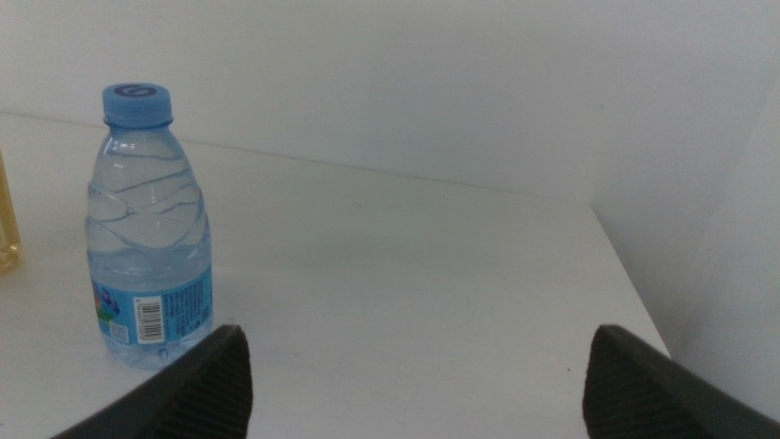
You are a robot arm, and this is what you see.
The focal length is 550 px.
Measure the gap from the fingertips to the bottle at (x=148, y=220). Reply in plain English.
8.6 inches.
